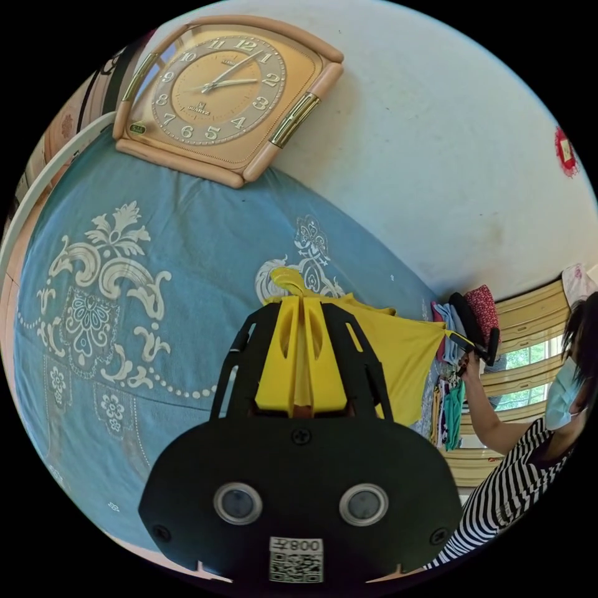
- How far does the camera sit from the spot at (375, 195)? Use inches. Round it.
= 17
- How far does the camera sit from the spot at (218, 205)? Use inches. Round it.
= 11
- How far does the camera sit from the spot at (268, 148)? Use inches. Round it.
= 10
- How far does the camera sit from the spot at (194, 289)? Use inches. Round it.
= 9
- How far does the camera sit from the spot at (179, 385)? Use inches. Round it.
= 7
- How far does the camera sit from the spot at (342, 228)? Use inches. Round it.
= 19
